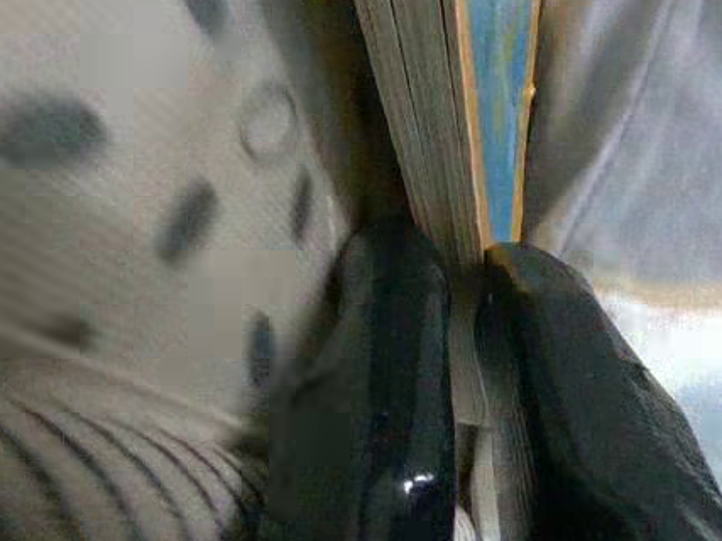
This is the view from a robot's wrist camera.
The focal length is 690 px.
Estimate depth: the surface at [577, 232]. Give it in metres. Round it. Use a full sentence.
The z-distance from the camera to the surface at [577, 232] is 0.15 metres.
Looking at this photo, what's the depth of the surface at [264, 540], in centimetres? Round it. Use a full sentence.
From where the picture was taken, the surface at [264, 540] is about 6 centimetres away.
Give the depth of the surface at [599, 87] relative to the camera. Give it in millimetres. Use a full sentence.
The estimated depth of the surface at [599, 87] from the camera is 157 millimetres.
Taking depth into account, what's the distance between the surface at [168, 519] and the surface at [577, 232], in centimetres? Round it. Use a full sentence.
In the real scene, the surface at [168, 519] and the surface at [577, 232] are separated by 12 centimetres, point to point.
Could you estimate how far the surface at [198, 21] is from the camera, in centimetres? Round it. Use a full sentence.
Measured from the camera, the surface at [198, 21] is 6 centimetres away.
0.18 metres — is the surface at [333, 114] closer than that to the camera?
yes
